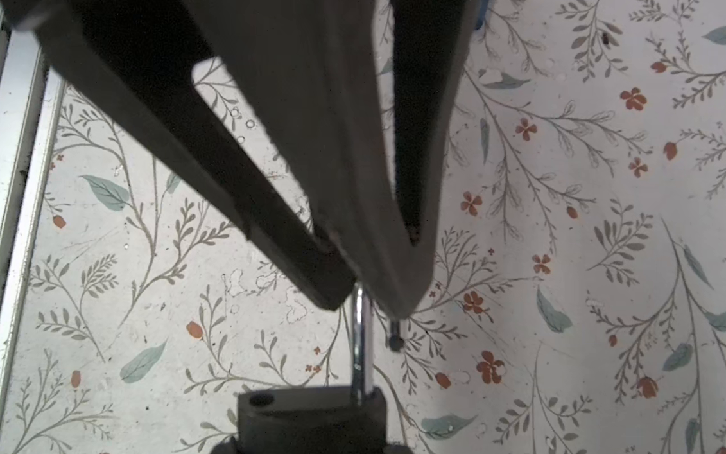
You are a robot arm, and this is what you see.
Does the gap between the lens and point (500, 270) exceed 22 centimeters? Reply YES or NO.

YES

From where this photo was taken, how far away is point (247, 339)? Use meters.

~0.247 meters

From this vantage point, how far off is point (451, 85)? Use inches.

~3.5 inches

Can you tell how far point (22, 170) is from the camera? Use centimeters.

~24.9 centimeters

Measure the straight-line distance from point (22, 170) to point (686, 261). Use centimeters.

~42.3 centimeters

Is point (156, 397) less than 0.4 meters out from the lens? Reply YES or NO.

YES

